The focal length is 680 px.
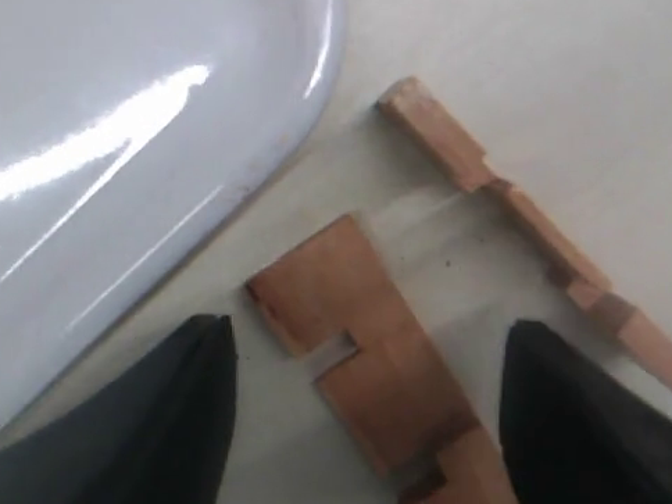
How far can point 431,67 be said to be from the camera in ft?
0.433

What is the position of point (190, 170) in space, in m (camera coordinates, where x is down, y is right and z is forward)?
(-0.015, -0.027, 0.130)

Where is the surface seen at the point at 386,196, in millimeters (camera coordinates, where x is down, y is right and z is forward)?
(-11, 10, 136)

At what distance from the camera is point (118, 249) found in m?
0.132

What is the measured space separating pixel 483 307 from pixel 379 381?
0.026 m

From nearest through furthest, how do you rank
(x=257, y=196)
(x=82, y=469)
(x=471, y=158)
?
1. (x=82, y=469)
2. (x=471, y=158)
3. (x=257, y=196)

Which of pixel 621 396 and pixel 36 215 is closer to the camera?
pixel 621 396

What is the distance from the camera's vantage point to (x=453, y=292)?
14.0 cm

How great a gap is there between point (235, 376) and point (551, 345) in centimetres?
5.1

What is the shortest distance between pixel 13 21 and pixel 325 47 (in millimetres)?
57

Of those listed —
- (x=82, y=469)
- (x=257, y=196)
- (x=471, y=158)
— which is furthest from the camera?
(x=257, y=196)

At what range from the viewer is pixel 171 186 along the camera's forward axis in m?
0.130

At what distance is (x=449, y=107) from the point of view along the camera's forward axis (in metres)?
0.134

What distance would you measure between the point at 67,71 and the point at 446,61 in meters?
0.071

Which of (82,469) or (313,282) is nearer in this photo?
(82,469)

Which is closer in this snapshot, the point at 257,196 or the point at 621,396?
the point at 621,396

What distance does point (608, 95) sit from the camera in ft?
0.440

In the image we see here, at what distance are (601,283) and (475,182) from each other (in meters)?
0.030

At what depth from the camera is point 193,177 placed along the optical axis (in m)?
0.129

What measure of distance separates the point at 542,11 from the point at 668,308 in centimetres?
6.7

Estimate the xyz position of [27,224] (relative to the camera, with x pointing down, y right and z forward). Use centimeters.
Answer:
(-0.5, -5.8, 13.3)

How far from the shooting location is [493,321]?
14.2cm

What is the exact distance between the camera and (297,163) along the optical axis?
0.441 ft
